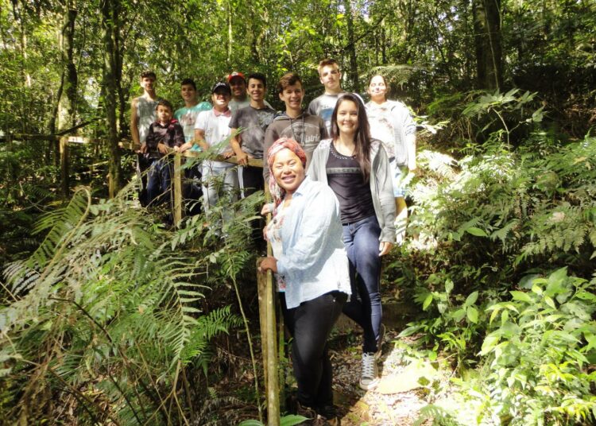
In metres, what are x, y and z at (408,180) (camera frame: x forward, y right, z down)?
(4.85, 1.33, -0.40)

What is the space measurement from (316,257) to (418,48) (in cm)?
879

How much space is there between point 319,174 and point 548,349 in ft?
6.89

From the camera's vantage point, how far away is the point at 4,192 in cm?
558

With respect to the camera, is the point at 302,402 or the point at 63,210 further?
the point at 302,402

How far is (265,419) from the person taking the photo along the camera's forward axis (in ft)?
9.26

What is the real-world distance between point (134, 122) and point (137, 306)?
512 centimetres

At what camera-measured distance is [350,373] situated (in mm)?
3912

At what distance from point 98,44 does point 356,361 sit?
8839 mm

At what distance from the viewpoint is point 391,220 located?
11.1ft

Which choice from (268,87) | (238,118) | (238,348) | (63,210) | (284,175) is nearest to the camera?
(63,210)

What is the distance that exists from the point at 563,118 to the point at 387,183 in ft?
21.3

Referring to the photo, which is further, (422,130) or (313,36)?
(313,36)

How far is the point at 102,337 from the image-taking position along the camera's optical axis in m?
1.73

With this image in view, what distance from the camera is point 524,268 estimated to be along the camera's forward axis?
4.27 metres

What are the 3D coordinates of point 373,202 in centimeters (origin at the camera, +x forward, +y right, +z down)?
(337, 64, -9)

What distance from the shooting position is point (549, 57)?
8219mm

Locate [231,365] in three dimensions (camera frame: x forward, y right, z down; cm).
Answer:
(360, -60, 137)

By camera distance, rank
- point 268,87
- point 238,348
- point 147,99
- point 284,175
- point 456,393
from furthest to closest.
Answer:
point 268,87 > point 147,99 > point 238,348 > point 456,393 > point 284,175

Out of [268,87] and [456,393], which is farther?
[268,87]

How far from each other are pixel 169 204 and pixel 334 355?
2828 mm

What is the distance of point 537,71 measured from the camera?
8.29m

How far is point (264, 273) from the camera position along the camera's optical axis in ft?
8.04
